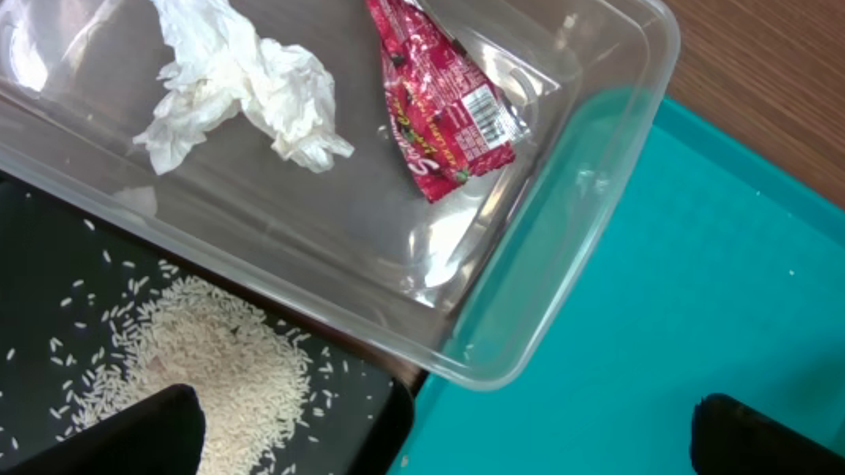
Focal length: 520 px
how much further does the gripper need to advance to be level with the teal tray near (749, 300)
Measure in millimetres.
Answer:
225 millimetres along the approach axis.
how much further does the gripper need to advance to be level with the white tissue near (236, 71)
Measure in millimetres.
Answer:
180 millimetres along the approach axis.
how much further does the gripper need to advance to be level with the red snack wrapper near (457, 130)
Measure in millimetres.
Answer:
211 millimetres along the approach axis.
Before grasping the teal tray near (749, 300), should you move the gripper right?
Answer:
yes
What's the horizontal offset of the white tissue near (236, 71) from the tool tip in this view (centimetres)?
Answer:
I'd say 10.1 centimetres left.
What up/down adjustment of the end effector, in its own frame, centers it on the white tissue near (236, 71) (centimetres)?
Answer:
Move 3.5 centimetres up.
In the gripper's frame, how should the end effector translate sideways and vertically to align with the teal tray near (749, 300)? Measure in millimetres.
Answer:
Move the gripper 207 millimetres right and 124 millimetres down.
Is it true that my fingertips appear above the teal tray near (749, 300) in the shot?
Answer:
No.
